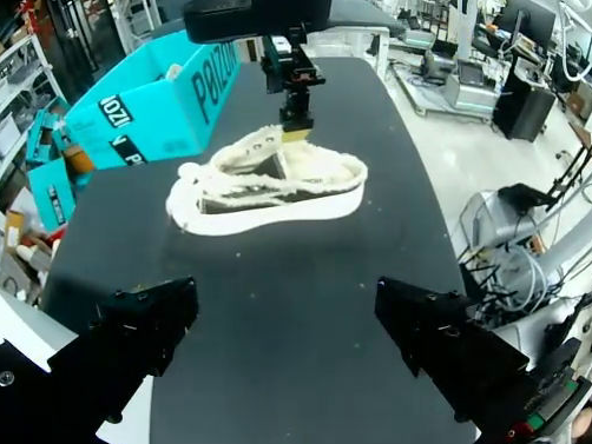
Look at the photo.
Someone sees this photo reflected in a mirror. Which half, left or right, should they look at to find the shoebox at [140, 117]?
(A) right (B) left
Answer:
A
If someone looked at this image through the back of the sheet, on which side of the shoebox at [140, 117] would they see the shoe at [261, 181], right or left?
(A) left (B) right
Answer:
A
